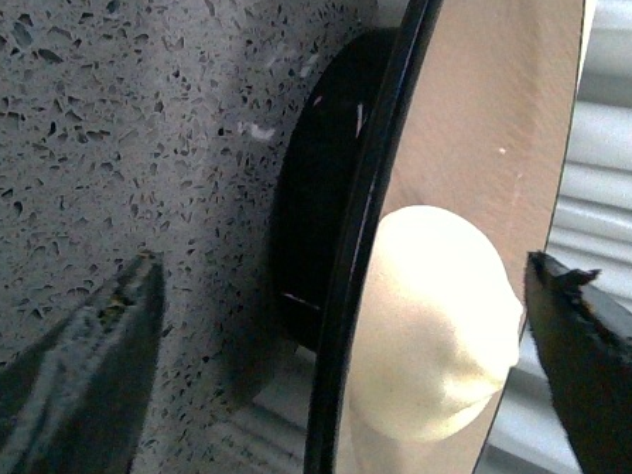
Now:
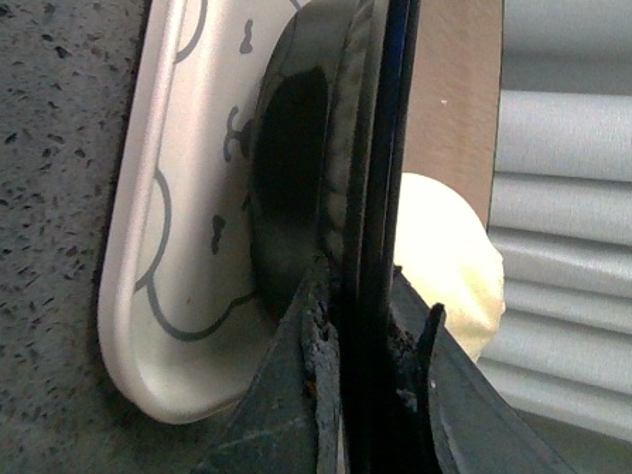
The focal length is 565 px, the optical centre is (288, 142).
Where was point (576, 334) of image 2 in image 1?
[631, 269]
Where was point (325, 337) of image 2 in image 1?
on the gripper
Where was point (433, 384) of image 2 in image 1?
on the gripper
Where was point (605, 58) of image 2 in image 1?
out of view
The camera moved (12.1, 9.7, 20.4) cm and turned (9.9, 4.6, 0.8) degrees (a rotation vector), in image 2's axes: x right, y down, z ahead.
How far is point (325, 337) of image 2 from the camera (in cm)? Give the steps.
Same point in image 1: it moves with the camera, so can't triangulate
Estimated depth ≈ 7.4 cm
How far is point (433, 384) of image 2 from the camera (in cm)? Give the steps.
Same point in image 1: it moves with the camera, so can't triangulate
Estimated depth ≈ 6.7 cm
